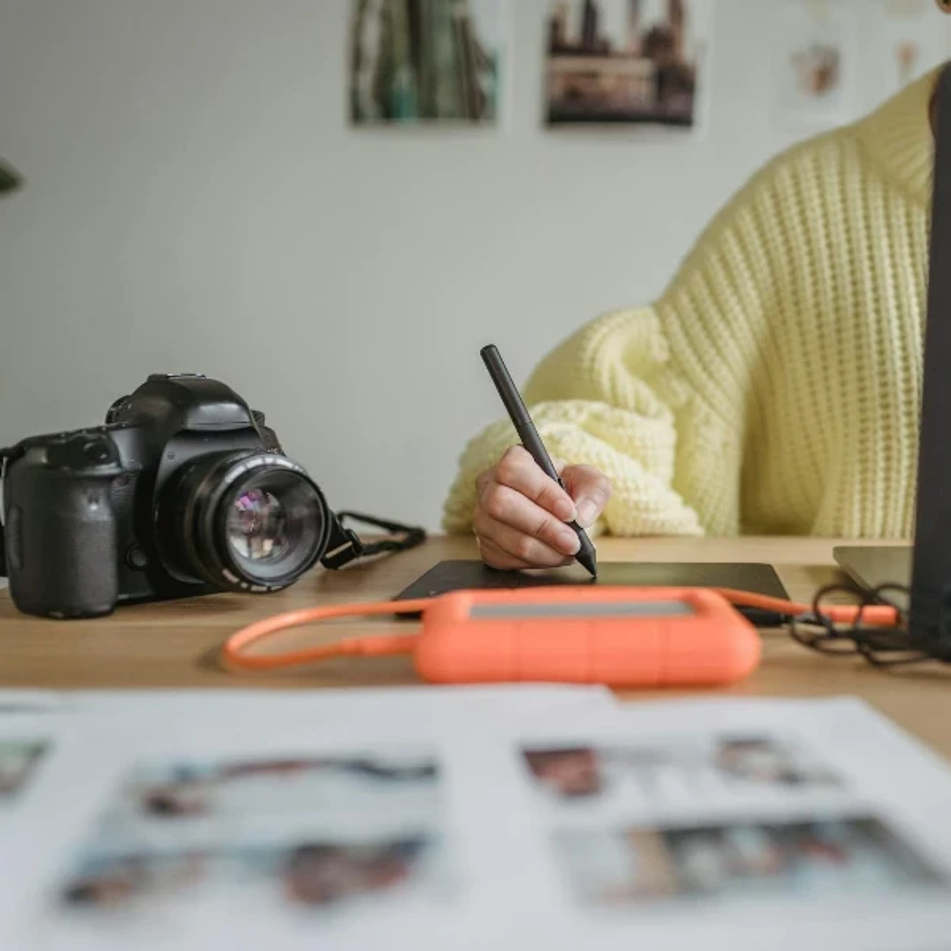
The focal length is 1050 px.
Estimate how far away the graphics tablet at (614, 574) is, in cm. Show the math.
Edge pixels: (427, 569), (787, 597)
Physical size: about 21.3 cm
Size in the image = sqrt((787 - 427)^2 + (597 - 569)^2) = 361 px
Depth = focal length * physical size / size in the image = 1050 * 21.3 / 361 = 62.0 cm
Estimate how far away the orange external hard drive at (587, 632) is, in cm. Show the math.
Edge pixels: (417, 637), (760, 639)
Physical size: about 13.2 cm
Size in the image = sqrt((760 - 417)^2 + (639 - 637)^2) = 343 px
Depth = focal length * physical size / size in the image = 1050 * 13.2 / 343 = 40.4 cm
